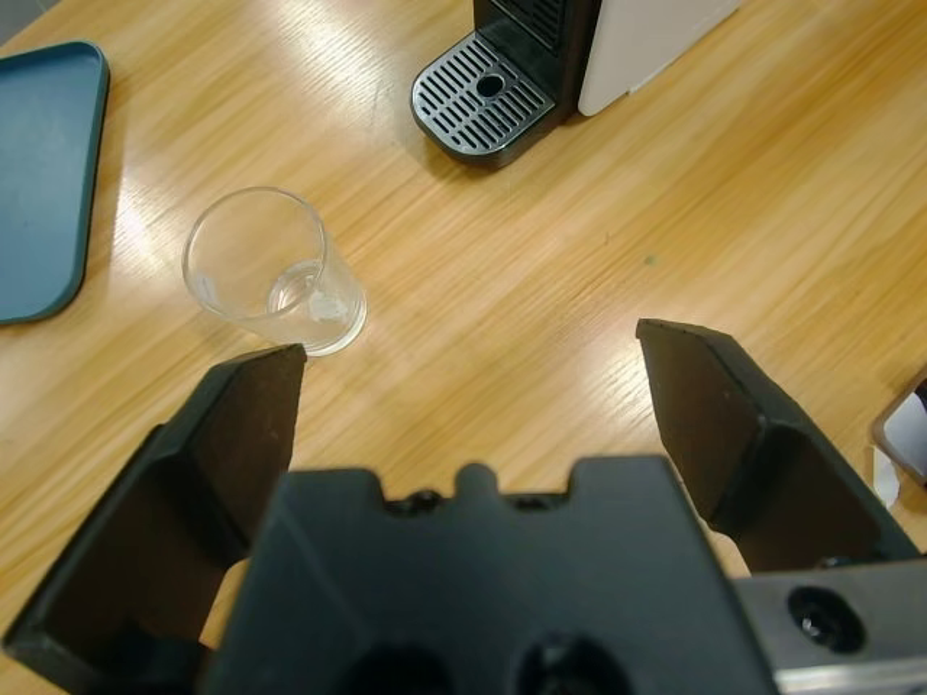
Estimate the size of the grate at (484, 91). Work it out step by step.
True span: about 7.4 cm
Edges: (438, 138), (512, 64)
Apparent span = sqrt((512 - 438)^2 + (138 - 64)^2) = 105 px
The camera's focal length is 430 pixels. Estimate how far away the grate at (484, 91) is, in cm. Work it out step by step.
Distance = focal length * true span / apparent span = 430 * 7.4 / 105 = 30.3 cm
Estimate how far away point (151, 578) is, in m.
0.067
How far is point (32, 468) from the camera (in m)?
0.281
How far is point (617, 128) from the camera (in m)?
0.309
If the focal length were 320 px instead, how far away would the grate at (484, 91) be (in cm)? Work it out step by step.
Distance = focal length * true span / apparent span = 320 * 7.4 / 105 = 22.6 cm
